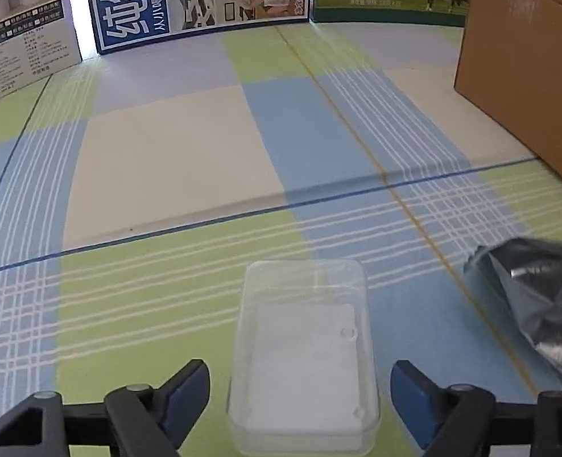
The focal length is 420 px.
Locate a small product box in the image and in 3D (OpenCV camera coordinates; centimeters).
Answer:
(20, 5), at (-28.8, -25.2, 35.6)

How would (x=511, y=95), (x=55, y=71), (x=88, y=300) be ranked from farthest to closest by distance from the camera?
(x=55, y=71) → (x=511, y=95) → (x=88, y=300)

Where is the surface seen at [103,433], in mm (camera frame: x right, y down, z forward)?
(-43, 47, 86)

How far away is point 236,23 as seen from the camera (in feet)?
1.620

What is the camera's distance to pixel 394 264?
0.223 m

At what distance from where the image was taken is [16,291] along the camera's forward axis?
0.211m

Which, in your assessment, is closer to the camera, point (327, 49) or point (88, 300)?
point (88, 300)

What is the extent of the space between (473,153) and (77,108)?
35.2cm

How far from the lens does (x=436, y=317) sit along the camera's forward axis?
198mm

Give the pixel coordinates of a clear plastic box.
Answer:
[304, 358]

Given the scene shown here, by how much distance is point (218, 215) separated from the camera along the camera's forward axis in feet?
0.827

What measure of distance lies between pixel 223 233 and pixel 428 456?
0.191m

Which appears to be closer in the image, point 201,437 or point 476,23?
point 201,437

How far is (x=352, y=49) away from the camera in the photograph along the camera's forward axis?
17.68 inches

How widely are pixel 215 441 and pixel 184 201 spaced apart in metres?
0.154

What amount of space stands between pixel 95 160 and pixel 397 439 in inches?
10.83

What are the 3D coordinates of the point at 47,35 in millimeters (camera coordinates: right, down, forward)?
(-270, -228, 402)

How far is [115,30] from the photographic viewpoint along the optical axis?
1.467 feet

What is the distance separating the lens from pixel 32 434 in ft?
0.252
